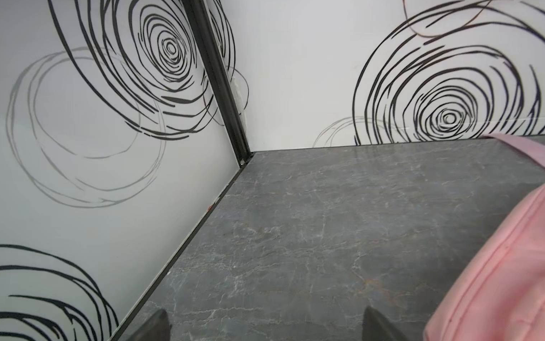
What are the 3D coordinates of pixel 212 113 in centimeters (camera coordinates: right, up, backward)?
(-13.4, 11.8, -53.6)

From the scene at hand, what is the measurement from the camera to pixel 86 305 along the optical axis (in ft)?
0.961

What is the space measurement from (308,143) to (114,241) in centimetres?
41.8

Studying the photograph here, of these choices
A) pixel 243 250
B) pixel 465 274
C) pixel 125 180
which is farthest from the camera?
pixel 125 180

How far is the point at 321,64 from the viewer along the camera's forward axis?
48.8 cm

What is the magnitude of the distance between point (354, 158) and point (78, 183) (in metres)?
0.425

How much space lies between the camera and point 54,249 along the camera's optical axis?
26.9cm

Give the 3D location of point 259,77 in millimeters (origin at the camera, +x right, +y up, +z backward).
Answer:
(-30, 194, -547)

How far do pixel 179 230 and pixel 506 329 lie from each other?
426 mm

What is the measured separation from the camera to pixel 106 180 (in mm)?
327

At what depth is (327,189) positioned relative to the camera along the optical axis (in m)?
0.394

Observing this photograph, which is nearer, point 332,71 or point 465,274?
point 465,274

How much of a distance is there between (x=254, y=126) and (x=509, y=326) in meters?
0.537

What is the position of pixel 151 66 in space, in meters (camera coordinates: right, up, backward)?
(-0.201, 0.161, -0.401)

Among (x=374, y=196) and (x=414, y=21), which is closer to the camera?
(x=374, y=196)

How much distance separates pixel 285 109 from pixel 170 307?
425mm

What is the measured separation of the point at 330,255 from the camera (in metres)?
0.288

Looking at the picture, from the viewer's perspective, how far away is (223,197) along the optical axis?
0.447m

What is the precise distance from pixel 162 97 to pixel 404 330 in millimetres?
450

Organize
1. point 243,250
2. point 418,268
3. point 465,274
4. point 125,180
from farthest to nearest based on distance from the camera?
point 125,180 → point 243,250 → point 418,268 → point 465,274

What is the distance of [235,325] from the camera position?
0.805 feet

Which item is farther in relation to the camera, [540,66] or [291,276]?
[540,66]

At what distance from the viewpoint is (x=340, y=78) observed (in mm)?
487
